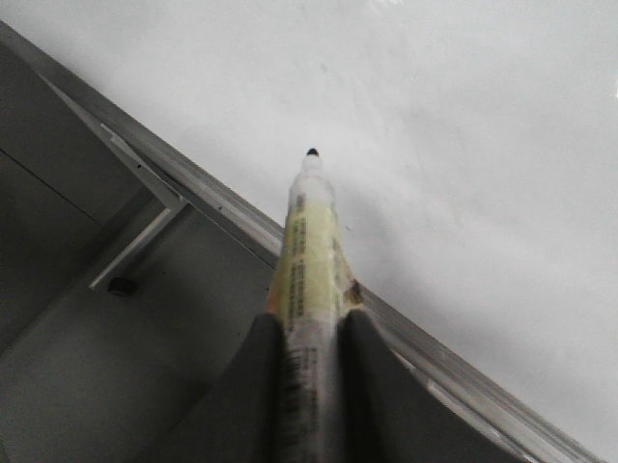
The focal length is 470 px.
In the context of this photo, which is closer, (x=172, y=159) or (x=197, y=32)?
(x=197, y=32)

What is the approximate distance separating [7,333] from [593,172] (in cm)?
140.8

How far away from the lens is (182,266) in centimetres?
125.9

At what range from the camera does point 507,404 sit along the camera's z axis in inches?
8.96

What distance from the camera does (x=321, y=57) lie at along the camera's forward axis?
0.778ft

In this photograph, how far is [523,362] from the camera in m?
0.218

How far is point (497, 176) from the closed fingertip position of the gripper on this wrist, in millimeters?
124

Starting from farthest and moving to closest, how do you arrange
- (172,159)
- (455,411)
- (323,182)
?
(172,159) → (455,411) → (323,182)

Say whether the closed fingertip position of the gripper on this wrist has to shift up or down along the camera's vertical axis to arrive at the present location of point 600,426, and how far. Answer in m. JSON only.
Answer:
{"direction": "down", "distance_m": 0.056}

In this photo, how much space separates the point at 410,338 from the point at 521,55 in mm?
145

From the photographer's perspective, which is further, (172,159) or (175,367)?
(175,367)

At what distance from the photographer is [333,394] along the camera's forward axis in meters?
0.093

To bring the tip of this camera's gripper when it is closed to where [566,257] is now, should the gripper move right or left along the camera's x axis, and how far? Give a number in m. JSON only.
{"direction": "right", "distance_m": 0.102}

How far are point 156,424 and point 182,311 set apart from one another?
0.266m

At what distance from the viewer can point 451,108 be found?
0.671ft

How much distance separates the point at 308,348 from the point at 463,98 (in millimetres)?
142

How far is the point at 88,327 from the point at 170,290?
0.229 meters

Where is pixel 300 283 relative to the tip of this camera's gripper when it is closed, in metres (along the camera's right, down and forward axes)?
(-0.004, -0.016, 0.001)

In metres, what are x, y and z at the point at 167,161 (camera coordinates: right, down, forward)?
(-0.102, -0.042, 0.334)

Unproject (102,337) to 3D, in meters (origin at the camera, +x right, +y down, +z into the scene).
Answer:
(-0.537, 0.296, 1.217)

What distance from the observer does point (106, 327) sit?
48.23 inches

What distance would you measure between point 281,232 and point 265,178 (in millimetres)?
34

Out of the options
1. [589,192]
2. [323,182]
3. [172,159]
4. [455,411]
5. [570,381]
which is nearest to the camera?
[323,182]

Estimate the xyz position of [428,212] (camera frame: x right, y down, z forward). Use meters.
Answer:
(0.055, -0.004, 0.225)

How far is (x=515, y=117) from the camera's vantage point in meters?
0.189

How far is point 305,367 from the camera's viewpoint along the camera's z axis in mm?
97
